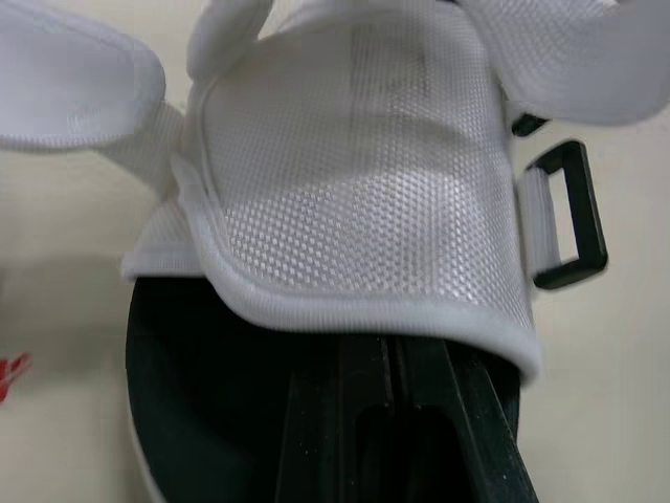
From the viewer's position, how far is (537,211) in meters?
0.099

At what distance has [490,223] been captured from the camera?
8.1cm

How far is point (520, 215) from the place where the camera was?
0.334 ft

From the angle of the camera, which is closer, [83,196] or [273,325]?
[273,325]

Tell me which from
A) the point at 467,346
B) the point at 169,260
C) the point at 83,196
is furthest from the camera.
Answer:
the point at 83,196

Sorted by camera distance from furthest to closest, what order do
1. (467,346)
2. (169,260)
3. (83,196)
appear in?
(83,196) > (169,260) > (467,346)

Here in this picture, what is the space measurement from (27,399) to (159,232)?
0.216 ft

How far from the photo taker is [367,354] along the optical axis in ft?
0.209

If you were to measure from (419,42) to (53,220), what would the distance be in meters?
0.121

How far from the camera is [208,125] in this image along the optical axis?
0.316 feet

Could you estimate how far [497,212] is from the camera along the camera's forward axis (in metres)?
0.085

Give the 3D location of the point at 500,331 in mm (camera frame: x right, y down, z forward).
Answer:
(28, 13, 68)

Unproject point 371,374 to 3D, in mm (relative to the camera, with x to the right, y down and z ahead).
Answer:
(5, 18, 61)

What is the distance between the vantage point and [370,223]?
0.240 feet

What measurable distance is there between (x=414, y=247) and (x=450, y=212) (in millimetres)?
12

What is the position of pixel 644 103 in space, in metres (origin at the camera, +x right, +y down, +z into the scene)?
(0.058, -0.028, 0.075)

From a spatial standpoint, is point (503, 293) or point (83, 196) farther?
point (83, 196)

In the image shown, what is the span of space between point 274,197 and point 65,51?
0.180ft

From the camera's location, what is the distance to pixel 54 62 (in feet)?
0.275

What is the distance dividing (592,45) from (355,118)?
0.046m

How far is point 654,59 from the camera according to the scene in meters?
0.073

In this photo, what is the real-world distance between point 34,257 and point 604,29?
0.158 meters
